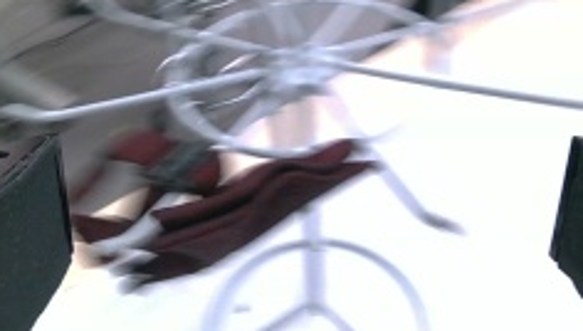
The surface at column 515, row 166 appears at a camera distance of 44 centimeters.
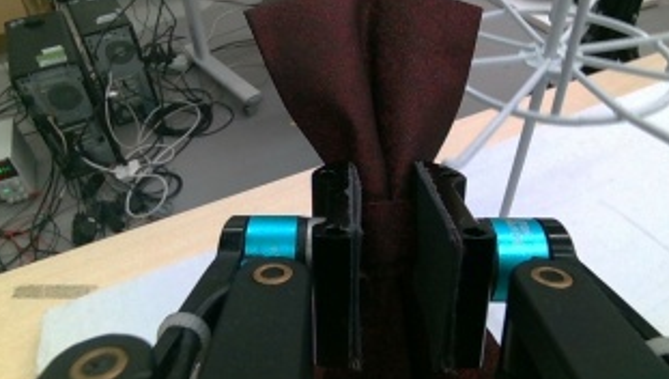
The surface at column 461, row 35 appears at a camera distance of 10 centimeters.
